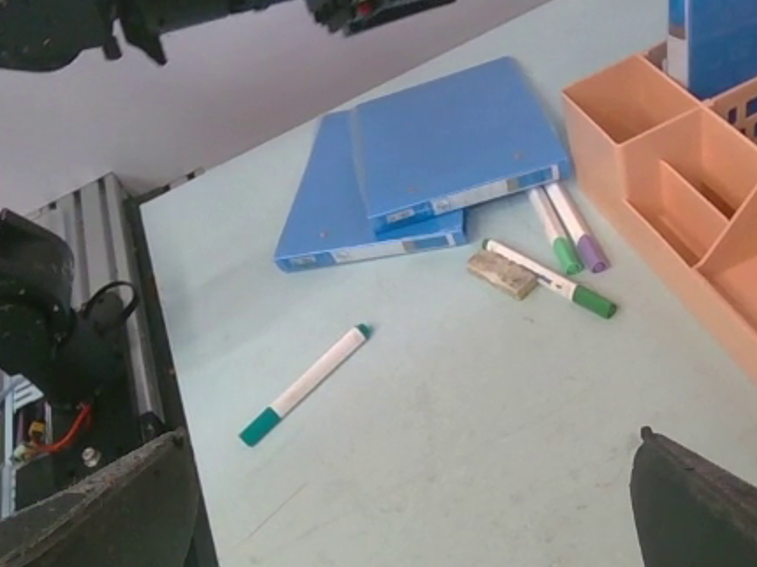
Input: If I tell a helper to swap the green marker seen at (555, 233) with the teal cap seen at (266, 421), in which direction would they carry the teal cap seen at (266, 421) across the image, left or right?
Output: Right
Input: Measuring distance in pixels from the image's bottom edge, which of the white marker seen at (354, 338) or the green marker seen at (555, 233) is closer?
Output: The white marker
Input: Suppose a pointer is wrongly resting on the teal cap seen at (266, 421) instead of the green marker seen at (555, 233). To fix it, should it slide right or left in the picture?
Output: Right
